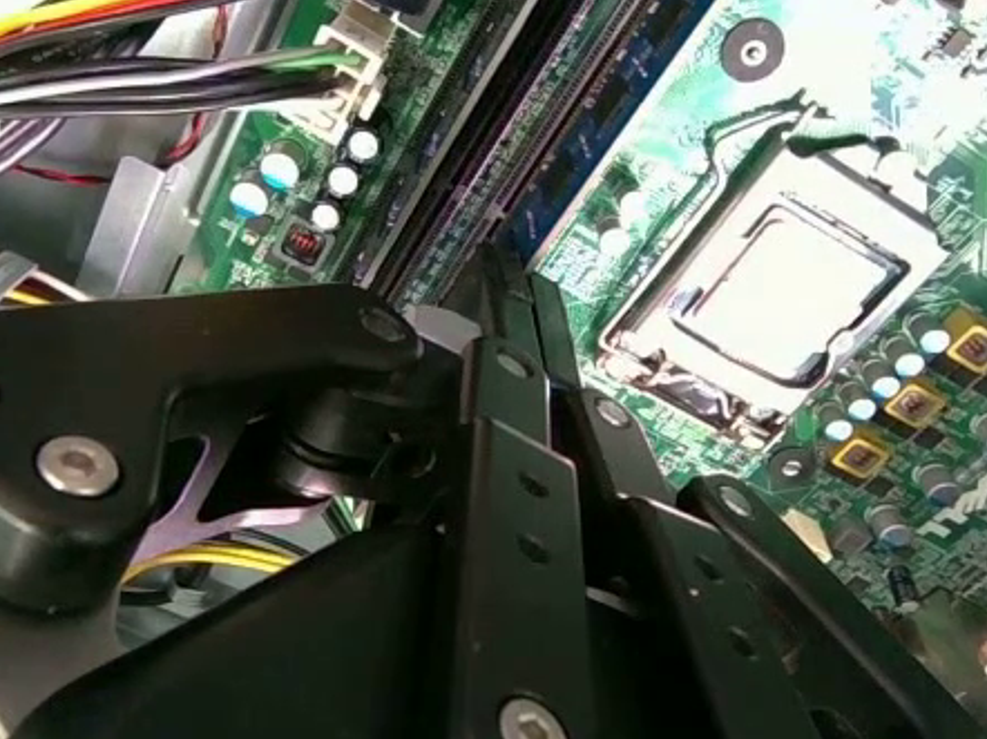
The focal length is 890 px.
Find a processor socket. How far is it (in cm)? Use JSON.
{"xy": [807, 253], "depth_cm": 18.6}
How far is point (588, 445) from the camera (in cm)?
12.1
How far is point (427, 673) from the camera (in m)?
0.071
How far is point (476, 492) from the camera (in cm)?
8.9
